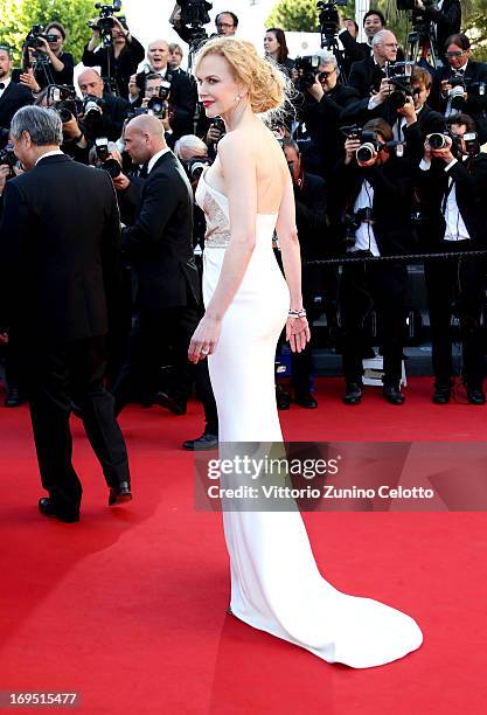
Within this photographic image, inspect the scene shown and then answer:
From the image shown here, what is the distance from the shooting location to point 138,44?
32.9 ft

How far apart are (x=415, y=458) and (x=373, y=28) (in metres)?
4.88

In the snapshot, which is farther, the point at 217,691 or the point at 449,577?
the point at 449,577

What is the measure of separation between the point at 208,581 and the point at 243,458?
70 centimetres

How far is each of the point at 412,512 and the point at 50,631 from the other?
6.01 feet

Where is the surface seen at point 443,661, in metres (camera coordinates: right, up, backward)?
(0.56, -0.86, -3.29)

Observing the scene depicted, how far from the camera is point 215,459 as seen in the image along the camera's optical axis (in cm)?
589

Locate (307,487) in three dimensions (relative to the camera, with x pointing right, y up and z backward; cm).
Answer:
(29, -60, -534)

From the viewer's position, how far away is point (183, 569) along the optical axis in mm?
4160

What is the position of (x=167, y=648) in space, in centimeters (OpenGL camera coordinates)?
(-22, -86, -344)

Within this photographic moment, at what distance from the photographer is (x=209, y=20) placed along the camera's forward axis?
31.7ft

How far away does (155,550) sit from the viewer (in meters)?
4.37

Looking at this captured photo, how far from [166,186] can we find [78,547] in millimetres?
2104

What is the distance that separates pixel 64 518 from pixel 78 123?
3830 millimetres

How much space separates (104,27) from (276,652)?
7.40 meters

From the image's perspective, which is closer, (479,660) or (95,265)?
(479,660)

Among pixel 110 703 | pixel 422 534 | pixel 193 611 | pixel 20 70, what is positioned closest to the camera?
pixel 110 703

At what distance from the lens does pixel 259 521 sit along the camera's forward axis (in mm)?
3473

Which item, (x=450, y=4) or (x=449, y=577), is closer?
(x=449, y=577)

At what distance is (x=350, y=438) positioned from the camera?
6277 mm

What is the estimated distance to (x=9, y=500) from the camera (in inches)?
200

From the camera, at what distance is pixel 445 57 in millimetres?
8523

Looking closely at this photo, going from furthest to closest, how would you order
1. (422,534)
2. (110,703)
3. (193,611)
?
1. (422,534)
2. (193,611)
3. (110,703)
